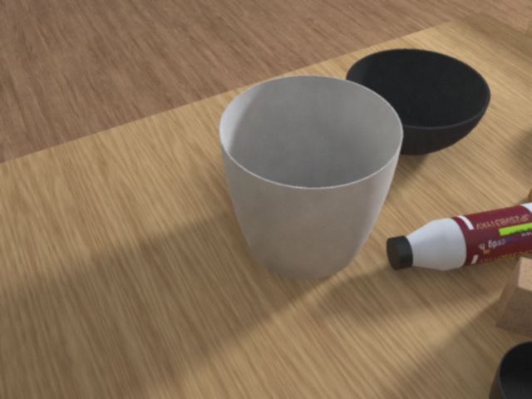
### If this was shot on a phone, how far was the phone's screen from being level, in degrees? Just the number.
44

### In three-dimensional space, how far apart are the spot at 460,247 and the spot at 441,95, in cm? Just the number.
24.3

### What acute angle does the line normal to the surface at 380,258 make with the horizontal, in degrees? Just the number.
90

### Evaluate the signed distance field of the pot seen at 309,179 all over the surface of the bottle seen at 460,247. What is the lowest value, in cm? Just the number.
1.7

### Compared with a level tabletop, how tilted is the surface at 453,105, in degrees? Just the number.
53

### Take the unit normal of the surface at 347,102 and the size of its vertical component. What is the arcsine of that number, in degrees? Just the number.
3

